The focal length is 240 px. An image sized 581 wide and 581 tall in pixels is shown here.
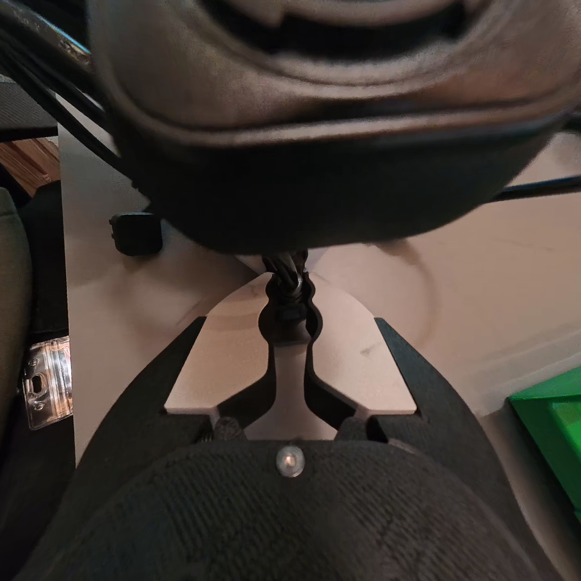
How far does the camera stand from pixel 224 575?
0.04m

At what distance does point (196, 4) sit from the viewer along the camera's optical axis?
0.03 metres

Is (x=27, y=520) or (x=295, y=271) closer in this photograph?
(x=295, y=271)

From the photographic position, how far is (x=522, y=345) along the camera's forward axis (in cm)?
19.7

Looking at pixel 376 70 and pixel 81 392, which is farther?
pixel 81 392

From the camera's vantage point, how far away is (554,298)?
21.2cm

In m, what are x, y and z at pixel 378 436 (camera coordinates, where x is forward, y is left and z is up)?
(0.061, -0.022, -0.037)

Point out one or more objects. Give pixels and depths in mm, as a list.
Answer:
- small black block (136, 234): 198 mm
- green bin (553, 418): 135 mm

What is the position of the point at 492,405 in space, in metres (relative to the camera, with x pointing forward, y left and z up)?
(0.181, -0.150, -0.085)

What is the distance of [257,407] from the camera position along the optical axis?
0.07 metres

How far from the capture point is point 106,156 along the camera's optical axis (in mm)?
170

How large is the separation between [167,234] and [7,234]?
0.524 ft

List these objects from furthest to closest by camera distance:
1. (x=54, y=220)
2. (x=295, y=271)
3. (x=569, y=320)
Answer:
(x=54, y=220) > (x=569, y=320) > (x=295, y=271)

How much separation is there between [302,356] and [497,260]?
0.661 feet

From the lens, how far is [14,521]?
0.590ft

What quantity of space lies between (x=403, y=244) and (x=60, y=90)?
243mm

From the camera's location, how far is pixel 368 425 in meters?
0.06

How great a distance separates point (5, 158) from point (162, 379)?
99.1cm
